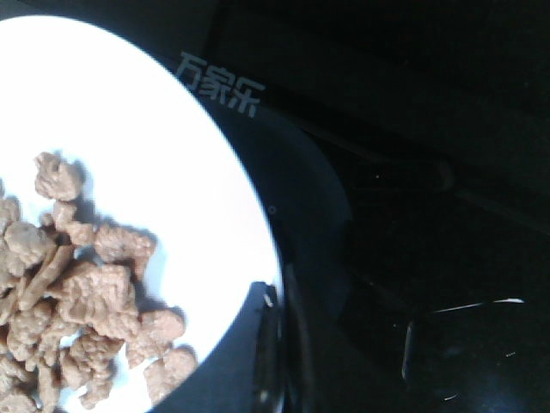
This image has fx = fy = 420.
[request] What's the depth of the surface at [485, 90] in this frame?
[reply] About 16.2 centimetres.
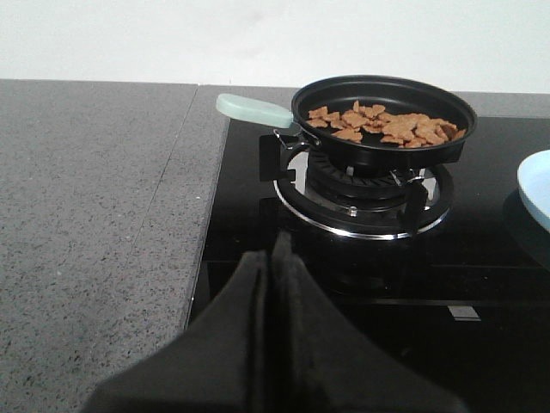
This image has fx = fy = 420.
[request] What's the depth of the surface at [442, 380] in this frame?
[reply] About 26.4 centimetres.
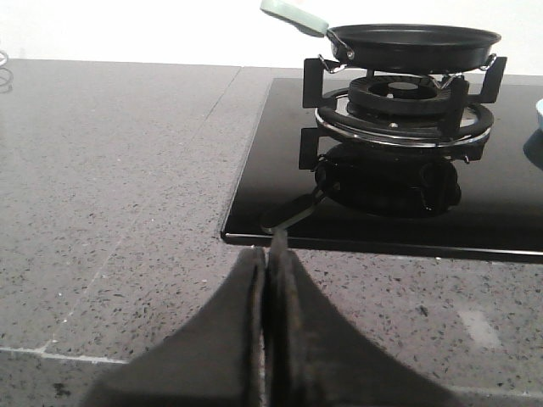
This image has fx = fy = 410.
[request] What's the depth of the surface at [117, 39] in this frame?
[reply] About 70.2 centimetres.
